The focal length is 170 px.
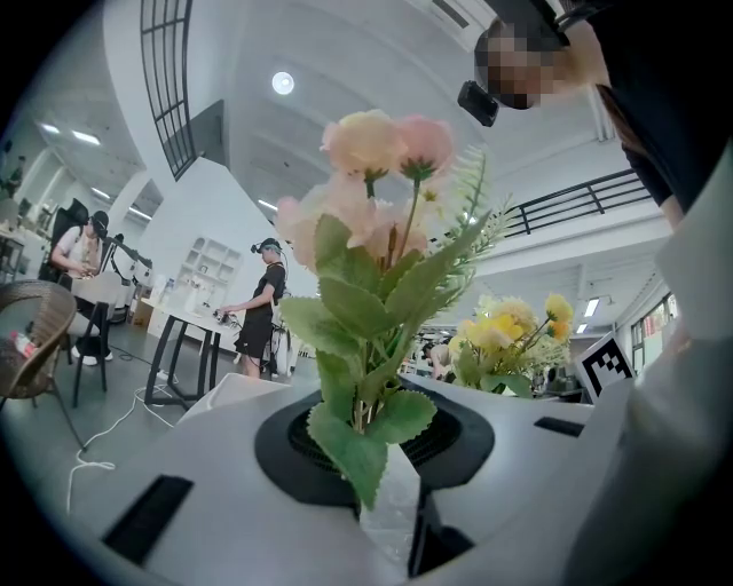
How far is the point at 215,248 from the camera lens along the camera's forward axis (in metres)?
2.490

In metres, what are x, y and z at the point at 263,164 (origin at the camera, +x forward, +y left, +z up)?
(4.617, 3.555, 4.373)

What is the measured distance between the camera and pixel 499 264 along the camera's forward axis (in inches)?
92.06

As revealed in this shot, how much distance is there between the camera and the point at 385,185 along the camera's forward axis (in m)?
4.878

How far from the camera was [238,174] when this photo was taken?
14.429 feet

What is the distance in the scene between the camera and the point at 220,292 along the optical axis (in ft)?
8.299

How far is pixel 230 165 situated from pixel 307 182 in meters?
2.607

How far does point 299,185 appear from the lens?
5552 millimetres

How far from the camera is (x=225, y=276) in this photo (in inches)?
102.37

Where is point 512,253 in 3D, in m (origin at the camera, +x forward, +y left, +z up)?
(2.184, -2.229, 0.586)

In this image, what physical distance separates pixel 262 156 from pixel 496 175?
6851mm

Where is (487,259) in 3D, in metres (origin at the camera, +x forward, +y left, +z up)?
(2.520, -1.982, 0.536)

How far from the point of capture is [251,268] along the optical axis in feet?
9.658

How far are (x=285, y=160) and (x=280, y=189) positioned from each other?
136.0cm

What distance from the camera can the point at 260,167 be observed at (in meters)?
4.725
